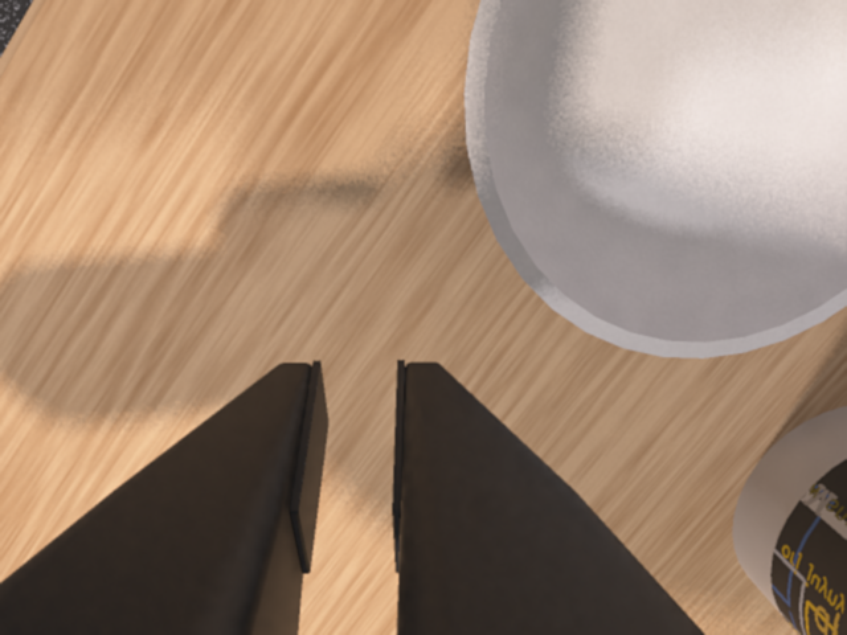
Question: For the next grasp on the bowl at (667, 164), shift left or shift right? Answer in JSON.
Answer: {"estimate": "right"}

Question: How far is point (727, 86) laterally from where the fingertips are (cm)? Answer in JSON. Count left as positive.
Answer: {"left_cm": -6.4}

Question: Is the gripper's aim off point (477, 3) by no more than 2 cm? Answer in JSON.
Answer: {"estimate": false}

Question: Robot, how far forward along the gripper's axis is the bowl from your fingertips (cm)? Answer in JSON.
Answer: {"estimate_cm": 4.6}

